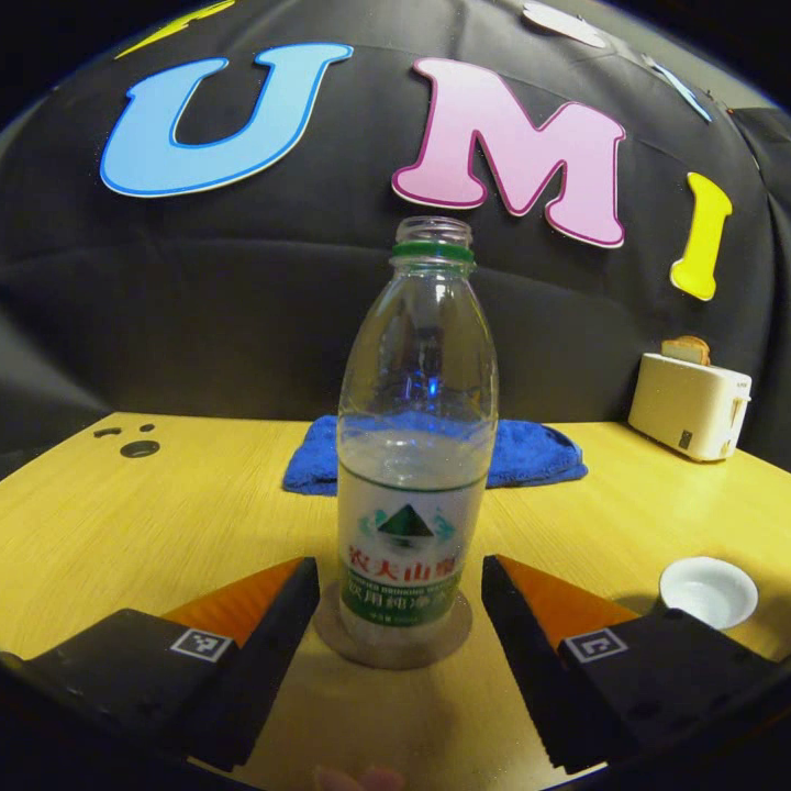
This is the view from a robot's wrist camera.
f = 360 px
Test: the bottle width greater than 0.026 meters? Reply YES or NO.
Answer:
YES.
Is it the blue cloth or the round coaster at (x=385, y=657) that's closer to the camera?
Answer:
The round coaster.
How far does the camera sit from the bottle? Answer in m.
Answer:
0.113 meters.
